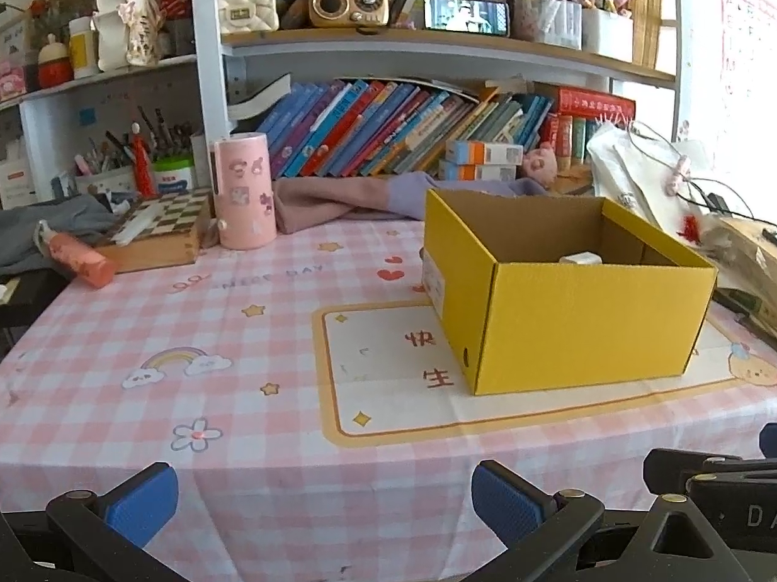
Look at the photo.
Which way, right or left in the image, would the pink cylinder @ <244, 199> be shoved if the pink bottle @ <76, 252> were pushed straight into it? right
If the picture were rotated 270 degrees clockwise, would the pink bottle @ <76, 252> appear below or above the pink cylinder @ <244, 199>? below
